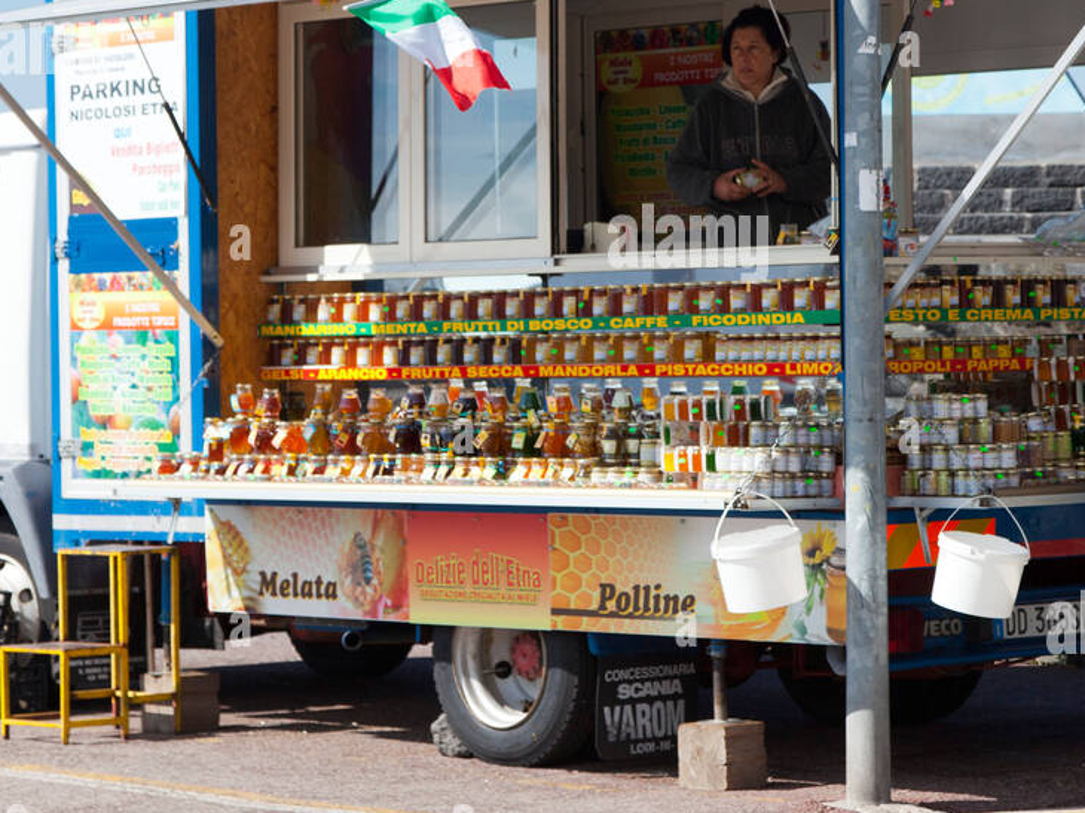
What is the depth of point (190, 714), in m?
11.211
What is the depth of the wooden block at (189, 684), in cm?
1123.4
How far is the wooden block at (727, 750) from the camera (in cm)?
920.3
